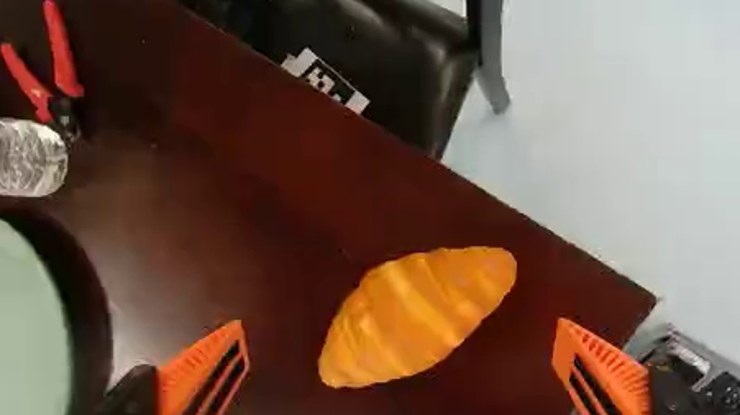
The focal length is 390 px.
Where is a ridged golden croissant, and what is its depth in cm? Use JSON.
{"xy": [415, 307], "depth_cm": 21.8}
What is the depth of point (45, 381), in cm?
34.3
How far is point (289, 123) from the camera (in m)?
0.281
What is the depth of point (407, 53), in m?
0.581
